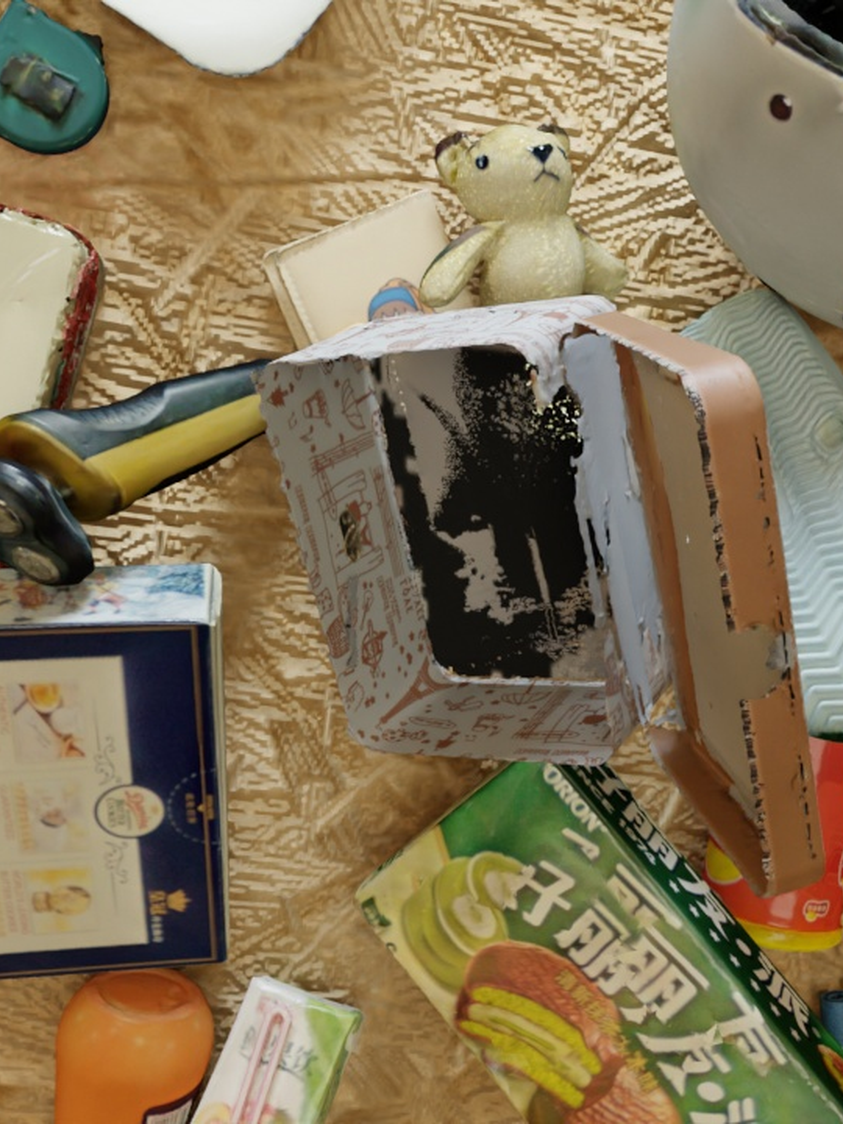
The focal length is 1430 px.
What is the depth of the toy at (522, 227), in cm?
62.3
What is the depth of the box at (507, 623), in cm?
53.7
